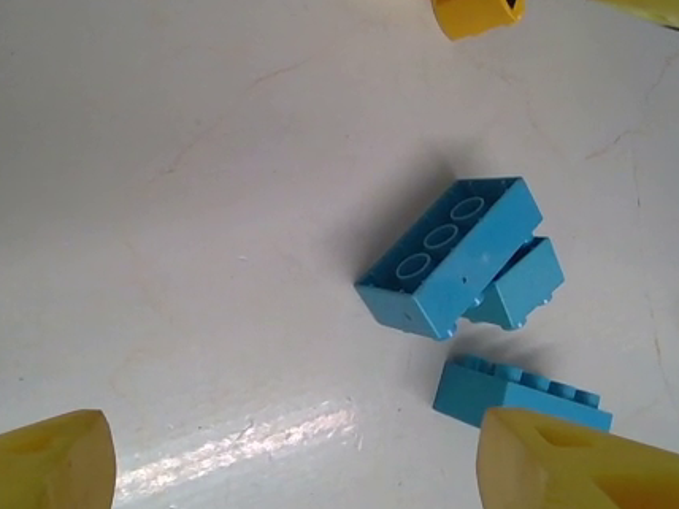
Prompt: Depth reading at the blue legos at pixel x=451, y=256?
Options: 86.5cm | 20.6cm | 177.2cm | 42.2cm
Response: 20.6cm

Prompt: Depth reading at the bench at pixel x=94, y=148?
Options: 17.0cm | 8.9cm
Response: 17.0cm

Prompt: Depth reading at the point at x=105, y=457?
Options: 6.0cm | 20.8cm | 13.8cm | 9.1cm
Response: 9.1cm

